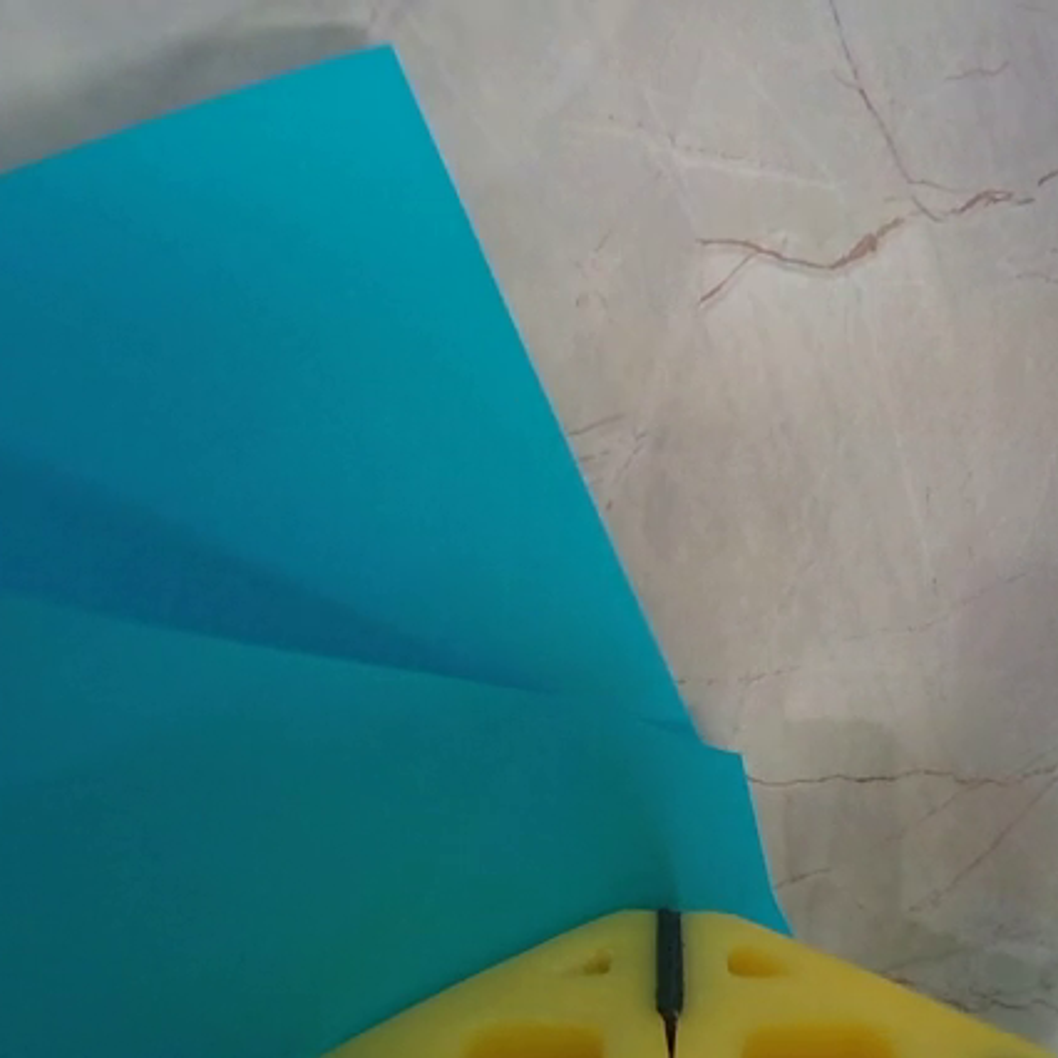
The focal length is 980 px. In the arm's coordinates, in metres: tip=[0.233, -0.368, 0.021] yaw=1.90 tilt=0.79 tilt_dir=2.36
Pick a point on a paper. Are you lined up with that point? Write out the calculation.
Paper: at (185, 858)
Where the gripper would land if lowered vertically: (668, 966)
Gap right in the image ≈ -0.042 m
Gap up in the image ≈ 0.023 m
Image right, in the arm's axes = (cos(yaw), sin(yaw)) = (cos(1.90), sin(1.90)) = (-0.323, 0.946)
Image up, in the arm's axes = (-sin(yaw), cos(yaw)) = (-0.946, -0.323)
Move = gap right × image right + gap up × image up = -0.042 × (-0.323, 0.946) + 0.023 × (-0.946, -0.323) = (-0.008, -0.047) m
Target = tip + move = (0.233, -0.368) + (-0.008, -0.047) = (0.225, -0.415) m
Distance to move = √((-0.008)² + (-0.047)²) = 0.048 m
Lined up (within 0.02 m)? 0.048 ≥ 0.02, so no
